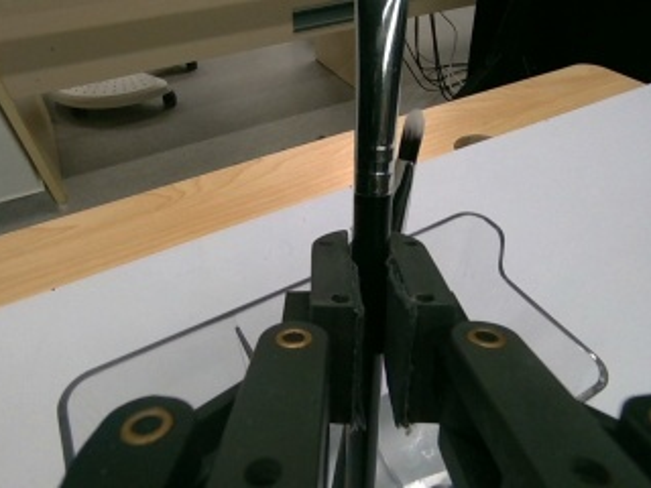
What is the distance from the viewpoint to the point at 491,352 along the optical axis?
2.65 inches

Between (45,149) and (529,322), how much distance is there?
149.9 centimetres

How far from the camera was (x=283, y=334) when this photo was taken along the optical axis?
0.073 metres

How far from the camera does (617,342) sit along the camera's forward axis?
0.225m

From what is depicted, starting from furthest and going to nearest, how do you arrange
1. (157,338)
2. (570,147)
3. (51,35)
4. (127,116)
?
1. (127,116)
2. (51,35)
3. (570,147)
4. (157,338)

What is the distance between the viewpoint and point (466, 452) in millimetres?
68

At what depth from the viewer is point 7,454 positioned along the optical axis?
0.187 m

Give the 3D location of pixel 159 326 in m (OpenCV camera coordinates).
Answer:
(-0.088, 0.044, 0.234)

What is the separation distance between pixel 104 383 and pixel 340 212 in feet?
0.698

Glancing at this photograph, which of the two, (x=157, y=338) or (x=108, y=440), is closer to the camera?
(x=108, y=440)

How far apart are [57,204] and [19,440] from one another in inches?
50.11

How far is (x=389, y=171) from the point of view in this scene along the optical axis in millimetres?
91

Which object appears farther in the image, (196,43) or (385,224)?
(196,43)

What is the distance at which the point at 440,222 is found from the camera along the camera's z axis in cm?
14.2

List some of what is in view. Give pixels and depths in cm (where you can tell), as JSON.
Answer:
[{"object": "makeup brush", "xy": [375, 123], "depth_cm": 8.4}, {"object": "clear acrylic organizer", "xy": [540, 306]}]

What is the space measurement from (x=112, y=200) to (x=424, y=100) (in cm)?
120.5

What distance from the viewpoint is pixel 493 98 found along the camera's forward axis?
18.17 inches

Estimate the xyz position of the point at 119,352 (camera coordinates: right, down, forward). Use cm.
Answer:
(-10.5, 5.5, 22.3)
